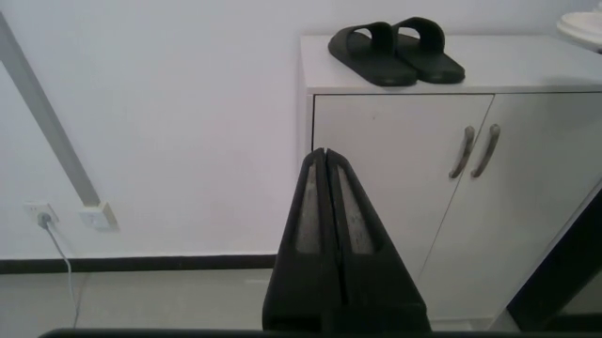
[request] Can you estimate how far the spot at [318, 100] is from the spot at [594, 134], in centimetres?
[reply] 36.3 cm
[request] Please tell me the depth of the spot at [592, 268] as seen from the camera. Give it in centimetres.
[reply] Estimated at 55.6 cm.
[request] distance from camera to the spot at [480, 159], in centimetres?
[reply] Around 39.3 cm.
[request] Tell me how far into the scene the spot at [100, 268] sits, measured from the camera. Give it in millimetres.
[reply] Somewhere near 801 mm.
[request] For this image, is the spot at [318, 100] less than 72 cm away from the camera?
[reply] Yep.
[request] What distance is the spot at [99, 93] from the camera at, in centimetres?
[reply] 54.4 cm from the camera.
